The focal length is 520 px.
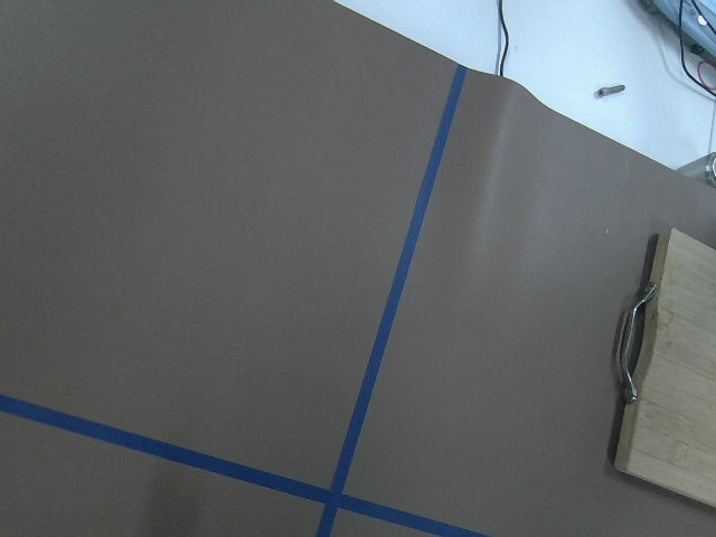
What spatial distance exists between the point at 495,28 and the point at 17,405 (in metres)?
0.632

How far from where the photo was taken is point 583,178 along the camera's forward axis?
0.509m

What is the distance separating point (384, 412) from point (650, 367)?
10.01 inches

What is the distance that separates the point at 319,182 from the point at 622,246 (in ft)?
0.997

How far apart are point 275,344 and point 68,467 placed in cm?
15.8

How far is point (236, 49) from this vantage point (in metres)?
0.431

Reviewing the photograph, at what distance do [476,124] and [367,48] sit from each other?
121 mm

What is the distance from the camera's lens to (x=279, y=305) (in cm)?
40.3

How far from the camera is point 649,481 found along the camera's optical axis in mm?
457

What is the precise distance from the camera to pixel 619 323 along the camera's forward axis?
1.609 feet

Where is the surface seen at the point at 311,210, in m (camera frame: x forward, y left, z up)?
(0.425, 0.038, 0.050)

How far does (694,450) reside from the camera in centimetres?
47.0

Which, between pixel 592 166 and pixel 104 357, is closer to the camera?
pixel 104 357

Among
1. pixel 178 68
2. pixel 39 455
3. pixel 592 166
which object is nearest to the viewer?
pixel 39 455

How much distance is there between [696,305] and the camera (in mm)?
502

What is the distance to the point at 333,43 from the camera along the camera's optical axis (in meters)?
0.459

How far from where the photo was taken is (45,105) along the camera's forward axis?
1.250ft

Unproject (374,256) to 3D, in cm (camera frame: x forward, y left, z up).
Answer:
(43.3, -1.3, 1.2)

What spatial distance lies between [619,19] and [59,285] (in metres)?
0.751

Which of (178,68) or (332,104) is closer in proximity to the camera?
(178,68)

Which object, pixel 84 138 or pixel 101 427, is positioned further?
pixel 84 138

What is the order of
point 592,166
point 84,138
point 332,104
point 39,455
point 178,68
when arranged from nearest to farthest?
point 39,455, point 84,138, point 178,68, point 332,104, point 592,166

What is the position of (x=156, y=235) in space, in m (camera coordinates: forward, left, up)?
(0.387, 0.150, 0.027)
